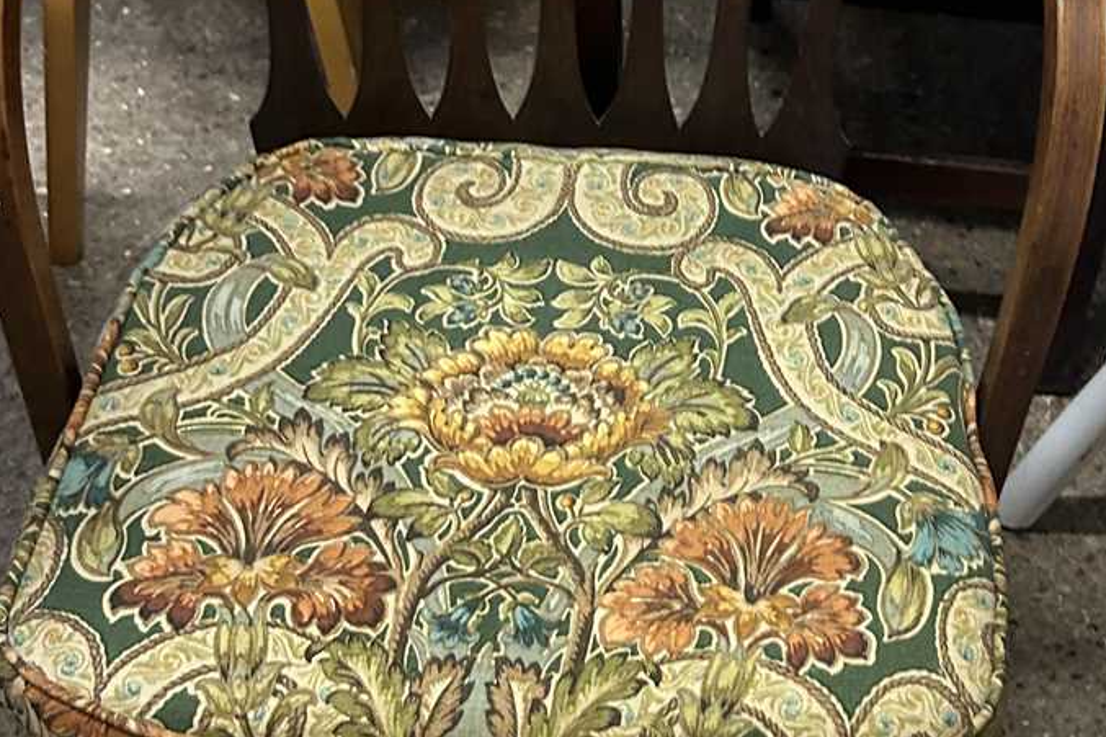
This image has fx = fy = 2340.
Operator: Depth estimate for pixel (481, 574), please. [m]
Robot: Depth: 1.114 m.
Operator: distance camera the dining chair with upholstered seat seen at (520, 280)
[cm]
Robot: Roughly 125.0 cm from the viewpoint.
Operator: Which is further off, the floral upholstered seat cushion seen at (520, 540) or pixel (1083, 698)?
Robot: Pixel (1083, 698), by depth.
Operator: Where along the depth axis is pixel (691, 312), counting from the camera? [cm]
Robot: 123.7 cm from the camera.
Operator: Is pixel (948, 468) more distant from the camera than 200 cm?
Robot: No.
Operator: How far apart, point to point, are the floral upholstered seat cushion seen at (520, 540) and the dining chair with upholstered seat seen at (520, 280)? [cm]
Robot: Around 17.8 cm.
